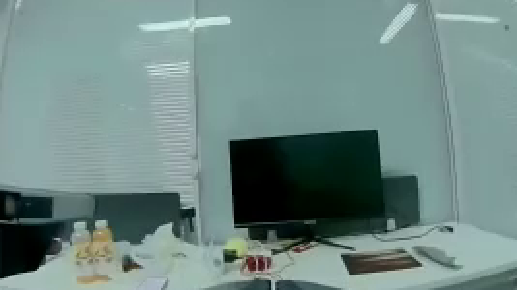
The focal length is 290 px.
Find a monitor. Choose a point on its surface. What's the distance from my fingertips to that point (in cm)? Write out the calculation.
Where the fingertips would meet: pixel (250, 280), depth ≈ 10.7 cm
Monitor: pixel (306, 180), depth ≈ 117.3 cm
Forward = object depth − fingertip depth = 117.3 − 10.7 = 106.6 cm
Right of the fingertips ≈ 16.2 cm
Down from the fingertips ≈ 9.9 cm
Total distance = √(forward² + right² + down²) = √(106.6² + 16.2² + 9.9²) = 108.3 cm
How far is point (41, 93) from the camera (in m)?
1.44
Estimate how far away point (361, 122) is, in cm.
136.5
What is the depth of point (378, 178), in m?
1.15
